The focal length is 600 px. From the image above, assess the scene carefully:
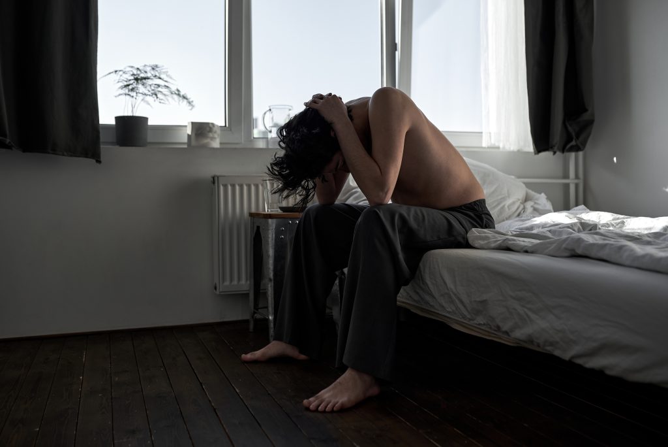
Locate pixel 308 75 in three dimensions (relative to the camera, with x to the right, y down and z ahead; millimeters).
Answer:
(-121, -713, 2885)

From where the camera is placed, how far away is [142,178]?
253cm

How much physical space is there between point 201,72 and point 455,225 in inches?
60.6

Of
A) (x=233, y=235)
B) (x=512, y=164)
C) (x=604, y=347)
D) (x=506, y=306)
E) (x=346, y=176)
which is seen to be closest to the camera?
(x=604, y=347)

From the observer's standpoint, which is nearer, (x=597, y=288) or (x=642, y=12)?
(x=597, y=288)

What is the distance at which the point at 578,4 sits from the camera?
2.93m

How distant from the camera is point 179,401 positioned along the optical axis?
62.0 inches

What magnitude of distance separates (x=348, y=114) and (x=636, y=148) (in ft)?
5.72

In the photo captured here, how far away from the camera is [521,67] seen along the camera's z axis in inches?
119

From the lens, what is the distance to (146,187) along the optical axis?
254 centimetres

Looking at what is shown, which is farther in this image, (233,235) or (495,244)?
(233,235)

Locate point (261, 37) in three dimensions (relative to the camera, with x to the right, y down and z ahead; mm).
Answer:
(-338, -871, 2807)

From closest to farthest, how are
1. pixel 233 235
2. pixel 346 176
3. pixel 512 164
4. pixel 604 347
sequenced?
pixel 604 347
pixel 346 176
pixel 233 235
pixel 512 164

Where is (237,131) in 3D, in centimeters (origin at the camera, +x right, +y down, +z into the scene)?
(-45, -43, 278)

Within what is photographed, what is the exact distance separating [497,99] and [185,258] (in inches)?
67.2

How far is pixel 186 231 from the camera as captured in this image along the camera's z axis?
260 cm

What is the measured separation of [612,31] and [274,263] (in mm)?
2044

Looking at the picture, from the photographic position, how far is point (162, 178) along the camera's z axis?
2.55 metres

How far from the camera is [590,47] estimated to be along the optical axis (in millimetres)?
2941

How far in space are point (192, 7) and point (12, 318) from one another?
153 centimetres

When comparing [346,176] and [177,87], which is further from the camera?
[177,87]

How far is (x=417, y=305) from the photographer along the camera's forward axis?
182 cm

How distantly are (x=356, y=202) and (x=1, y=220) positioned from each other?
55.0 inches
